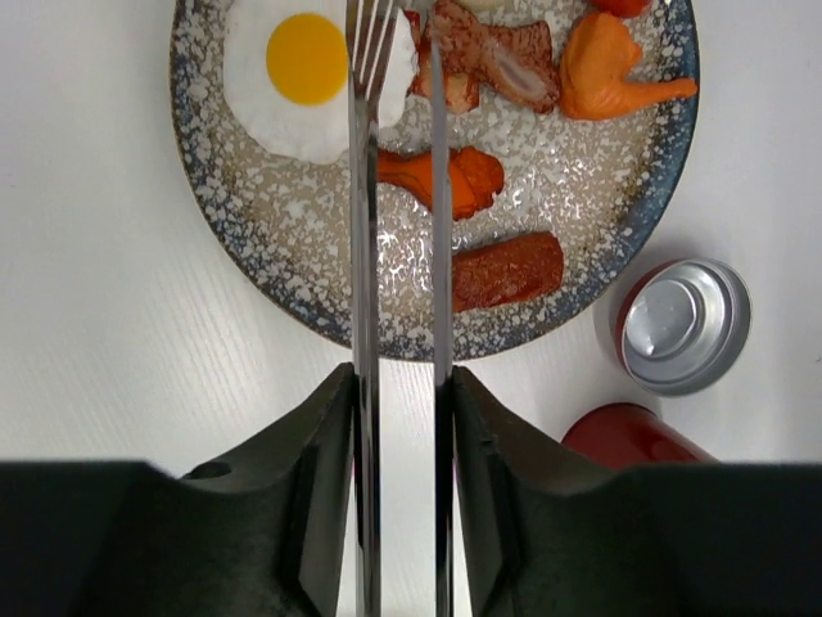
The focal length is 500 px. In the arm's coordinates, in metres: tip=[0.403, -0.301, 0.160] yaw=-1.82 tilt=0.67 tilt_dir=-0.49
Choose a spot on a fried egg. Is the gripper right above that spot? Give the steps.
Fried egg: pixel (284, 52)
Where the gripper would land: (362, 291)
Gap right in the image: about -0.038 m
Gap up in the image: about 0.117 m
Image right, in the arm's axes = (cos(yaw), sin(yaw)) = (cos(-1.82), sin(-1.82)) = (-0.247, -0.969)
Image up, in the arm's axes = (-sin(yaw), cos(yaw)) = (0.969, -0.247)
Move = gap right * image right + gap up * image up = -0.038 * (-0.247, -0.969) + 0.117 * (0.969, -0.247) = (0.123, 0.008) m
Target = tip + move = (0.403, -0.301) + (0.123, 0.008) = (0.526, -0.293) m
Distance to move = sqrt(0.123^2 + 0.008^2) = 0.123 m
Lined up (within 0.02 m)? 0.123 >= 0.02, so no
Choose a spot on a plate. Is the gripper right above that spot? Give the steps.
Plate: pixel (595, 183)
Where the gripper would land: (362, 291)
Gap right in the image: about 0.134 m
Gap up in the image: about 0.062 m
Image right, in the arm's axes = (cos(yaw), sin(yaw)) = (cos(-1.82), sin(-1.82)) = (-0.247, -0.969)
Image up, in the arm's axes = (-sin(yaw), cos(yaw)) = (0.969, -0.247)
Move = gap right * image right + gap up * image up = 0.134 * (-0.247, -0.969) + 0.062 * (0.969, -0.247) = (0.027, -0.145) m
Target = tip + move = (0.403, -0.301) + (0.027, -0.145) = (0.430, -0.446) m
Distance to move = sqrt(0.027^2 + (-0.145)^2) = 0.147 m
Lined up (within 0.02 m)? 0.147 >= 0.02, so no
